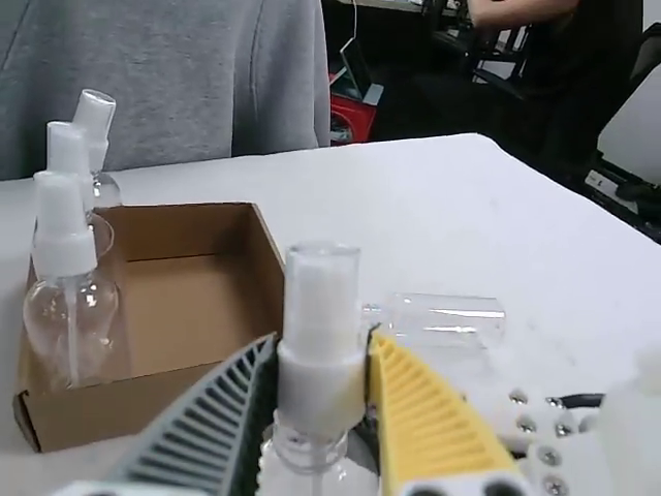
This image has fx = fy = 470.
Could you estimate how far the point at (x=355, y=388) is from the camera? 11.6 centimeters
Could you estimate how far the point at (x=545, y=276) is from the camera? 47.2 centimeters
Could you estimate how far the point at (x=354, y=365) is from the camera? 11.4 centimeters
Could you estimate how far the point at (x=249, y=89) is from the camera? 58.2 centimeters
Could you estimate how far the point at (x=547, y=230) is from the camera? 54.2 centimeters
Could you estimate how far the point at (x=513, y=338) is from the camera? 39.3 centimeters
